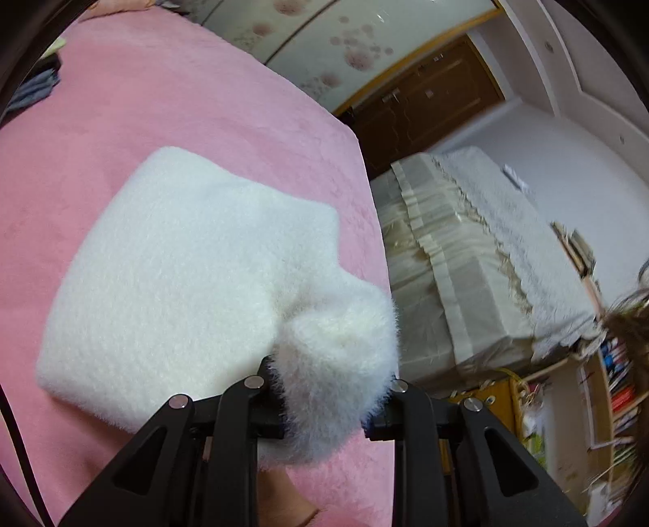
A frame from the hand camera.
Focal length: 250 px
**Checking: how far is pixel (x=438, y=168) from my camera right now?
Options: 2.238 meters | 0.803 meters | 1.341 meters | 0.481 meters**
1.341 meters

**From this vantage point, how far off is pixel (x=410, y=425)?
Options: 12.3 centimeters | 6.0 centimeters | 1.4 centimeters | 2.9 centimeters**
6.0 centimeters

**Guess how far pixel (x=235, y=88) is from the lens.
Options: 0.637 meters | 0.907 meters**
0.637 meters

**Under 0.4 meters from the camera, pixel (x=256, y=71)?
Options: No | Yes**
No

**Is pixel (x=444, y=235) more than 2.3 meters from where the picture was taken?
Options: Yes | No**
No

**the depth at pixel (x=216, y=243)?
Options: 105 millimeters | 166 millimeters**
166 millimeters

